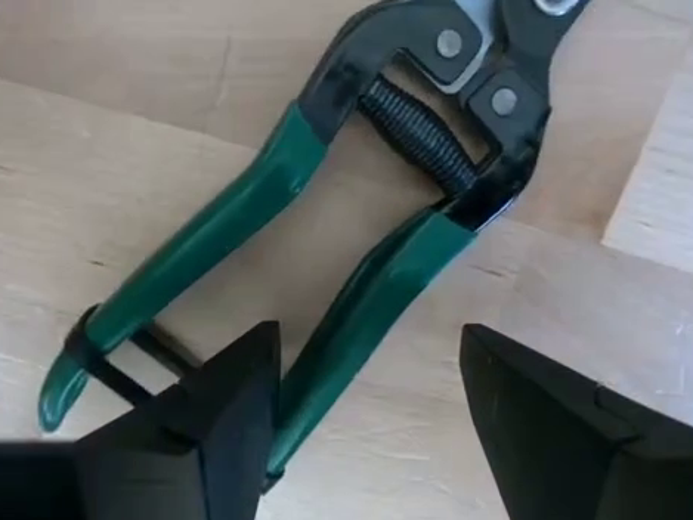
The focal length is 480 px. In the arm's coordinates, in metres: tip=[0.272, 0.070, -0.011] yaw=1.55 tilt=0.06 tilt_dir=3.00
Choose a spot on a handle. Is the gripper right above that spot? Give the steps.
Handle: at (401, 265)
Spot straight below the gripper: (377, 344)
Error right in the picture ≈ 0.004 m
Error up in the picture ≈ 0.020 m
Picture right, in the arm's axes = (cos(yaw), sin(yaw)) = (cos(1.55), sin(1.55)) = (0.021, 1.000)
Picture up, in the arm's axes = (-sin(yaw), cos(yaw)) = (-1.000, 0.021)
Move = error right × picture right + error up × picture up = 0.004 × (0.021, 1.000) + 0.020 × (-1.000, 0.021) = (-0.020, 0.004) m
New position = tip + move = (0.272, 0.070) + (-0.020, 0.004) = (0.252, 0.074) m
Length of the move = √((-0.020)² + 0.004²) = 0.02040 m
Lined up (within 0.02 m)? 0.02040 ≥ 0.02, so no
